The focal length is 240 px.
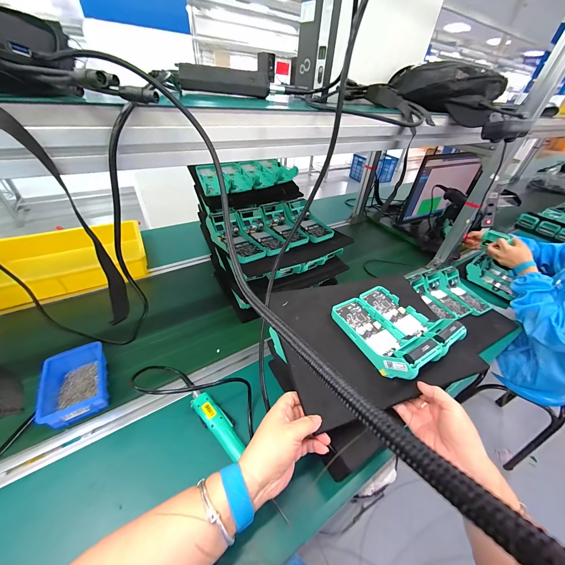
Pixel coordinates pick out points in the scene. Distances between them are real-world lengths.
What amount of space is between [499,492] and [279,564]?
12.28 inches

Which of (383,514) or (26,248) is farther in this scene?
(383,514)

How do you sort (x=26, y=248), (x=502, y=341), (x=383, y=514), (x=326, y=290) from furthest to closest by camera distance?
(x=383, y=514)
(x=26, y=248)
(x=502, y=341)
(x=326, y=290)

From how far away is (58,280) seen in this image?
0.651 meters

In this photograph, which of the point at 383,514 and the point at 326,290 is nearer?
the point at 326,290

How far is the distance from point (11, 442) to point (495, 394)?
195.0cm

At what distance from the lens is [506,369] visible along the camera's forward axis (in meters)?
0.895

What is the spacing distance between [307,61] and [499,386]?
1.298 m

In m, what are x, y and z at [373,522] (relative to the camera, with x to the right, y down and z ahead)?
(0.344, 0.910, 0.905)

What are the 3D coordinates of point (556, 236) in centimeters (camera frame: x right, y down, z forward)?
(139.3, -23.6, 121.5)

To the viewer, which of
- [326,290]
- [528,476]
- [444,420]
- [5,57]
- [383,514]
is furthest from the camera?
[528,476]

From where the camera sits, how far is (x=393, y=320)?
1.526ft

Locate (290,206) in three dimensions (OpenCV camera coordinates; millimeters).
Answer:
(24, -233, 731)

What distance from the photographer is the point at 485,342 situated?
0.661 m

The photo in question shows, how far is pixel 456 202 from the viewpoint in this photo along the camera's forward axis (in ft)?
2.897

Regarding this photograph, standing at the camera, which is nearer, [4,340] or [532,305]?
[4,340]

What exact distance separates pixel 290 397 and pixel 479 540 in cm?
24.8

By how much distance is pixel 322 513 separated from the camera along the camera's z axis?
387 millimetres

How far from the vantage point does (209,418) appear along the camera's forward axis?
1.457 feet

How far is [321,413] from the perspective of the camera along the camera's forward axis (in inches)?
12.91

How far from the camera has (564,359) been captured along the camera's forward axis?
75.5 cm

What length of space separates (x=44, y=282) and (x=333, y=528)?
127.0 cm

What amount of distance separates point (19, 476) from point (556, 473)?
1.753 m
